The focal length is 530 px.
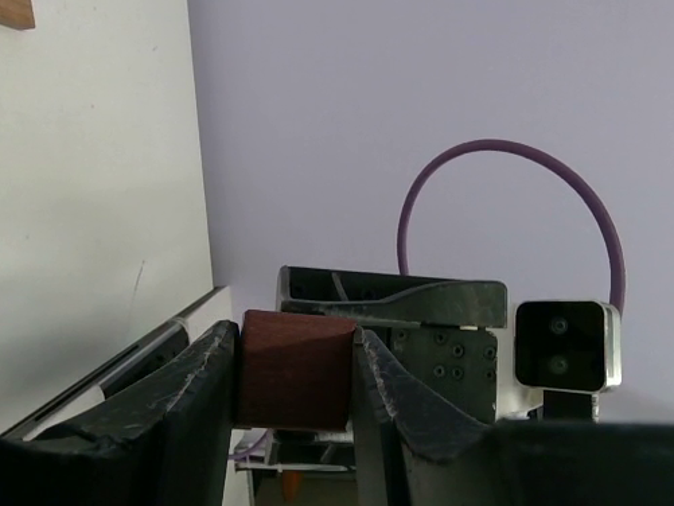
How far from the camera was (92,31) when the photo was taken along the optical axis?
1.678ft

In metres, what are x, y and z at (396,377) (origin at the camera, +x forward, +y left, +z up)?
(0.101, -0.011, -0.024)

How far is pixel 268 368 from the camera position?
14.2cm

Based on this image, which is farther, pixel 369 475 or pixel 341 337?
pixel 341 337

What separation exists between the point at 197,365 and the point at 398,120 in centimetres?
72.9

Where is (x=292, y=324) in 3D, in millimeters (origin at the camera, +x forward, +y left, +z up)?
(144, 12, -20)

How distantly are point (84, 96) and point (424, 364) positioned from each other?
17.08 inches

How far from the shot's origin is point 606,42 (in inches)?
29.35

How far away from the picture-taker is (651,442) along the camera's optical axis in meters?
0.034

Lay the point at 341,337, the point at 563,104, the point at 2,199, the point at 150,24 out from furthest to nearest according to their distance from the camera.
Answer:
the point at 563,104, the point at 150,24, the point at 2,199, the point at 341,337

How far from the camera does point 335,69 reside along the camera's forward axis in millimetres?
788

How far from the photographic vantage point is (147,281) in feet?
1.991

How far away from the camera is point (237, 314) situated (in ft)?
2.854

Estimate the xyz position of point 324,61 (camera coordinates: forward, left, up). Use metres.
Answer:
(0.787, 0.018, 0.281)

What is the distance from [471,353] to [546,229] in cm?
62.6

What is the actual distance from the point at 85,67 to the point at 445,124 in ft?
1.612

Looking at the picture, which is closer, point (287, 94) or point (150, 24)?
point (150, 24)

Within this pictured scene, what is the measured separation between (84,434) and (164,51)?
0.693 m

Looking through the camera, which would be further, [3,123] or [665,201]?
[665,201]

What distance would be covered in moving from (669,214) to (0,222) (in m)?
0.827

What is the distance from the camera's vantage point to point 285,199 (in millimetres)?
828

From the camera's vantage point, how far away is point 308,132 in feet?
2.647

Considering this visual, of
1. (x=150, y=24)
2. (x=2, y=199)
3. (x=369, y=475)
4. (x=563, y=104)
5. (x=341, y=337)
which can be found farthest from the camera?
(x=563, y=104)
